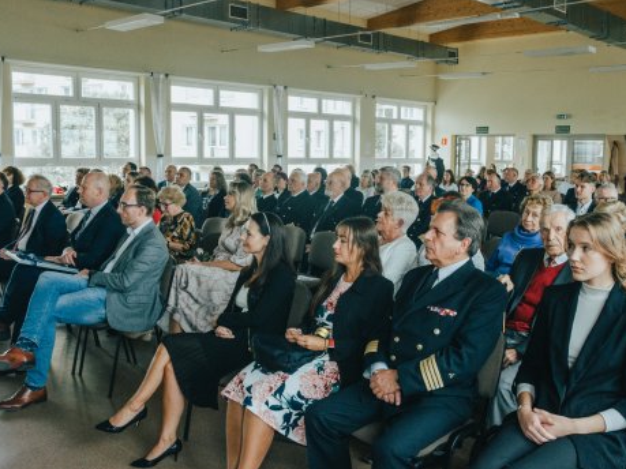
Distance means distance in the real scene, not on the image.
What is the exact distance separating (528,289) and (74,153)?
33.6 ft

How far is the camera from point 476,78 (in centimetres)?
1653

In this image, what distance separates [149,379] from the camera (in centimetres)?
331

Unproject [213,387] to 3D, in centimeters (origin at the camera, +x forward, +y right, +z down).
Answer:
(326, -50, 77)

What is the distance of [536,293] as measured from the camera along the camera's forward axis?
3.27 metres

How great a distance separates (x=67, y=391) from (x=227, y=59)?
10.2 m

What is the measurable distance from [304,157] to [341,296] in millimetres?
12536

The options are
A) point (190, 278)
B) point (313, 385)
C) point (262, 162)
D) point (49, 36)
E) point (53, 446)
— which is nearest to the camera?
point (313, 385)

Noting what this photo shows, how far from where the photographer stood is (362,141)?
16.2 metres

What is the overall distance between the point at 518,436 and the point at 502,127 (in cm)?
1500

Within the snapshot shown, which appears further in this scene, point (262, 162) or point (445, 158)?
point (445, 158)

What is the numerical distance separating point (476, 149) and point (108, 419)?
15.0 meters

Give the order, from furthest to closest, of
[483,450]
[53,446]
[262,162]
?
1. [262,162]
2. [53,446]
3. [483,450]

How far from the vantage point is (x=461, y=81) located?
55.6ft

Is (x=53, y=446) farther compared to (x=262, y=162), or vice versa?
(x=262, y=162)

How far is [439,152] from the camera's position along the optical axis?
57.7 ft

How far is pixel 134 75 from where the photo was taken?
1214 centimetres

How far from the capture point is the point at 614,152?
46.9 feet

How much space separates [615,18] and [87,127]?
10.2 m

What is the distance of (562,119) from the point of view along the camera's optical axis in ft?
49.8

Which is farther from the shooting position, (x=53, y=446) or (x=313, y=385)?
(x=53, y=446)

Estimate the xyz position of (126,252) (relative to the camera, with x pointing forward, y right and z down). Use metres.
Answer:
(4.15, -1.18, 0.12)

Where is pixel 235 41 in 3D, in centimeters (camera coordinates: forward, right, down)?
(1338, -160, -399)
